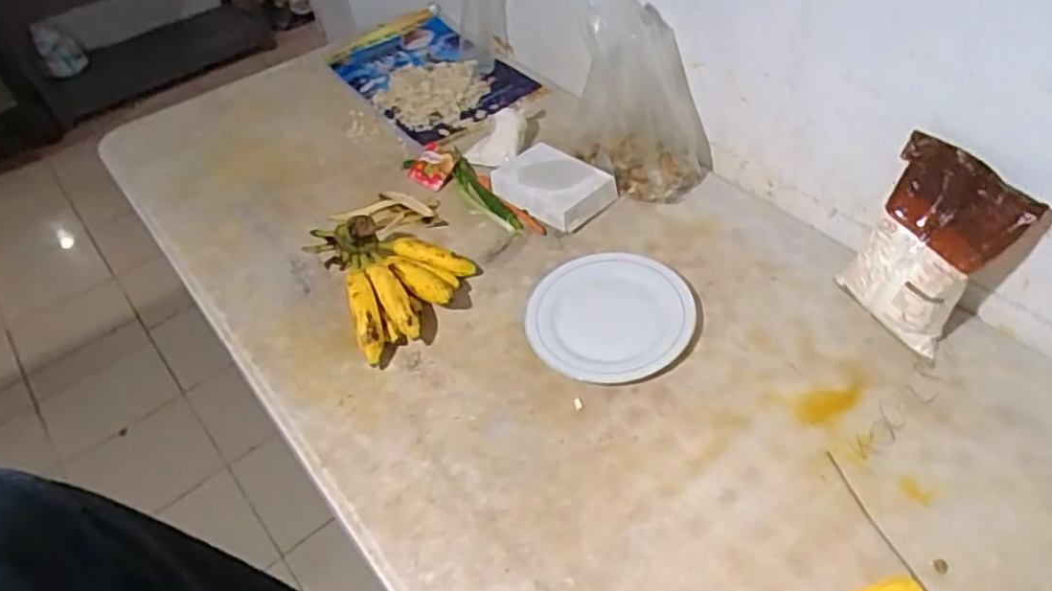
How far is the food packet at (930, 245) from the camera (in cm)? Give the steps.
Edges: (987, 164), (870, 313)
Actual span: about 23.4 cm
Span in pixels = sqrt((987 - 870)^2 + (313 - 164)^2) = 189 px
Focal length: about 710 px
Distance from the camera = focal length * actual span / span in pixels = 710 * 23.4 / 189 = 87.9 cm
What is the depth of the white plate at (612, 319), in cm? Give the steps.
Edges: (524, 317), (700, 317)
Actual span: about 23.9 cm
Span in pixels = 700 - 524 = 176 px
Distance from the camera = focal length * actual span / span in pixels = 710 * 23.9 / 176 = 96.4 cm
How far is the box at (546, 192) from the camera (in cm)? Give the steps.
Edges: (504, 162), (602, 212)
Actual span: about 17.8 cm
Span in pixels = sqrt((602 - 504)^2 + (212 - 162)^2) = 110 px
Distance from the camera = focal length * actual span / span in pixels = 710 * 17.8 / 110 = 114.9 cm
